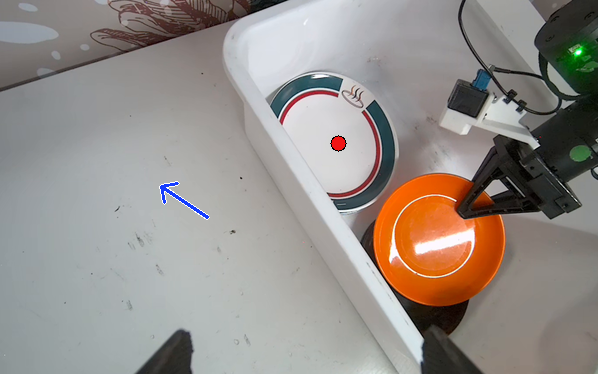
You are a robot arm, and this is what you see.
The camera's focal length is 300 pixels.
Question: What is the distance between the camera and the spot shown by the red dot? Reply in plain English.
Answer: Roughly 15.6 inches.

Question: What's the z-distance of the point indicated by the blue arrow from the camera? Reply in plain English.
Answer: Estimated at 13.8 inches.

